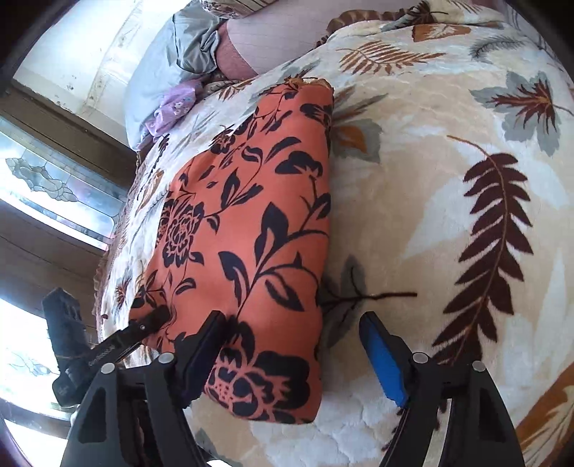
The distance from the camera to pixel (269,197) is 0.121 metres.
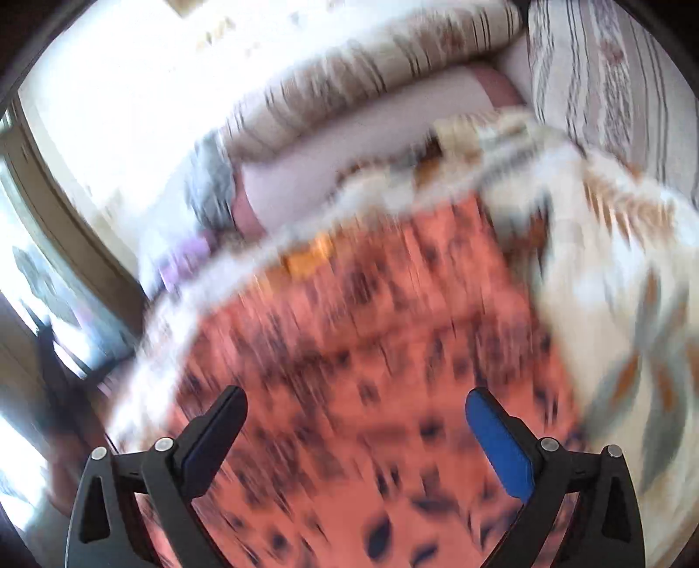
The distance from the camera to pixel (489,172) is 0.309 metres.
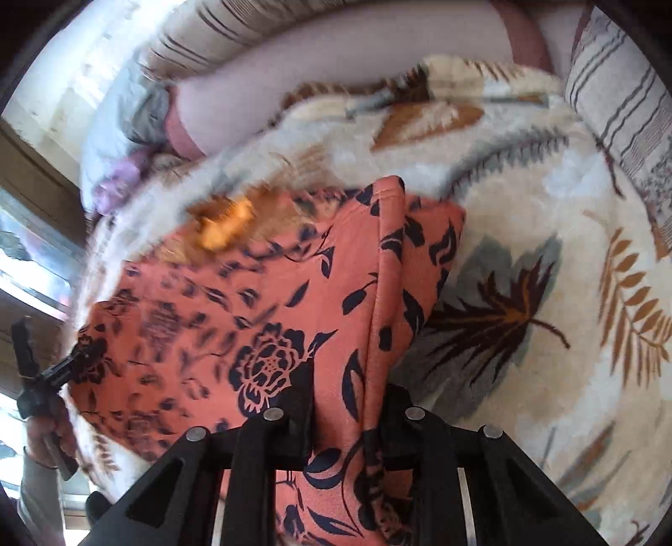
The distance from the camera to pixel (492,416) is 0.146 metres.
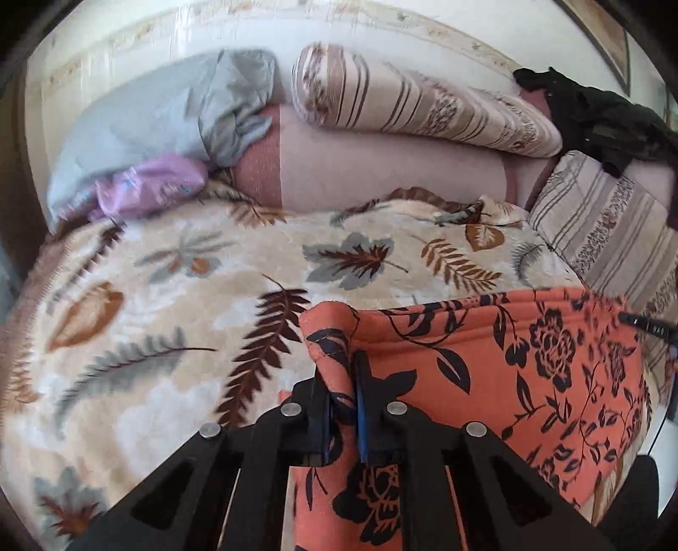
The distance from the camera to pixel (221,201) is 0.442 metres.
